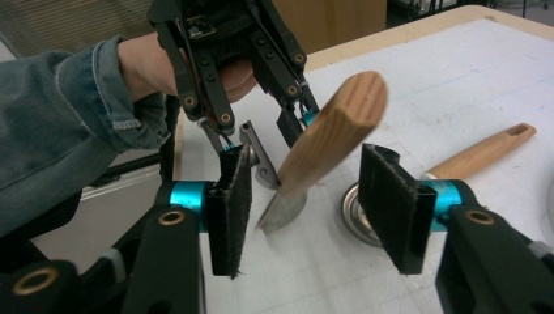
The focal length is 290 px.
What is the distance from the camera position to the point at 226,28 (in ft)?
0.575

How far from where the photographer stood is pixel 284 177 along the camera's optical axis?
154mm

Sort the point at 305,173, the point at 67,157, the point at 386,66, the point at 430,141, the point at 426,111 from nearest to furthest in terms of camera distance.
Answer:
1. the point at 305,173
2. the point at 67,157
3. the point at 430,141
4. the point at 426,111
5. the point at 386,66

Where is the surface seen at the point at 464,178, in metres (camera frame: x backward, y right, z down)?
(-0.238, 0.158, 0.019)

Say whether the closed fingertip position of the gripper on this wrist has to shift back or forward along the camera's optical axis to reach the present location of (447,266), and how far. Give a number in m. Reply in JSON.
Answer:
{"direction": "back", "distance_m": 0.041}

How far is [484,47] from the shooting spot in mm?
394

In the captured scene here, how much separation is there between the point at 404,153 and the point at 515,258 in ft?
0.801

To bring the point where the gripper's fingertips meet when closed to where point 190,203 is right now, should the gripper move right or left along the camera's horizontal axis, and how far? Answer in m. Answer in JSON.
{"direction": "left", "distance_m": 0.032}

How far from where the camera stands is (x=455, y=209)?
2.76 inches

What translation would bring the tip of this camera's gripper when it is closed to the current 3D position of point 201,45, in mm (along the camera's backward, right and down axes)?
(-61, -55, -75)

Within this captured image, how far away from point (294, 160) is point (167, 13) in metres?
0.119

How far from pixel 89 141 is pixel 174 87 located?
0.359 feet

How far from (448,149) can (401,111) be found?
0.247ft

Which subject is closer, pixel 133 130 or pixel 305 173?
pixel 305 173

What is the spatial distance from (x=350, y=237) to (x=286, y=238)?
54mm

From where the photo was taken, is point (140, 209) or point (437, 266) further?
point (140, 209)

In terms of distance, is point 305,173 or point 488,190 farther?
point 488,190

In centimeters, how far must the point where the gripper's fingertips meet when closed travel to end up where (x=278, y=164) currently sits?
20.1

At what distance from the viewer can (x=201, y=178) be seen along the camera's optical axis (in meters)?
0.324

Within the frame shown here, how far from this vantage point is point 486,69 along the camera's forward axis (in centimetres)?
35.5

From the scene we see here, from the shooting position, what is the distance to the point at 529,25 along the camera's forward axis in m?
0.442

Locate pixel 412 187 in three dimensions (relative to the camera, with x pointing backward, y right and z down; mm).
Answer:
(-76, 36, 8)

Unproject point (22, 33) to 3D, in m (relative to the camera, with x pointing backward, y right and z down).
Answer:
(-2.082, -1.873, -0.905)

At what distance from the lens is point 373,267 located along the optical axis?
0.692 feet

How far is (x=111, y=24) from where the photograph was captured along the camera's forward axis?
2.169 meters

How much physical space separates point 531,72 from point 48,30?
2.807 m

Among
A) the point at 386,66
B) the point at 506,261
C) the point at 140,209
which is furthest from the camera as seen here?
the point at 140,209
